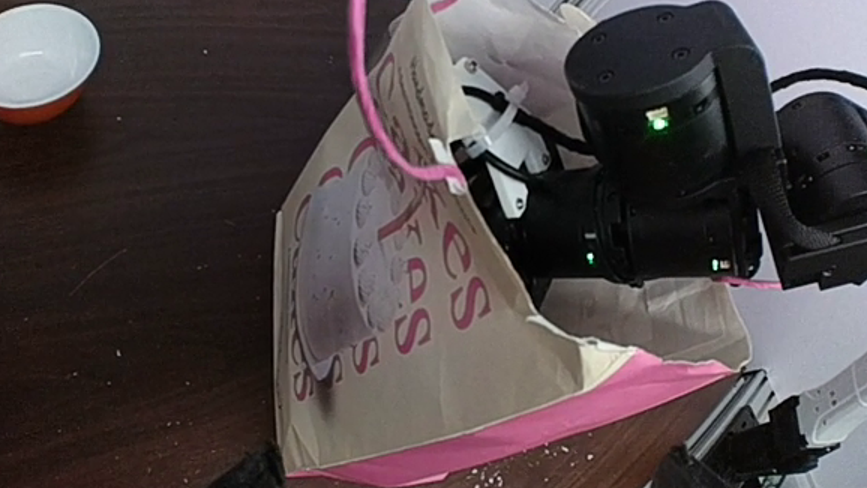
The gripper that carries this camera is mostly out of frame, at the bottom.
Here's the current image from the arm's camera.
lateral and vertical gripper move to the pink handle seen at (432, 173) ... Left by 0.01m; up by 0.03m.
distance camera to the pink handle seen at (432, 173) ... 0.16m.
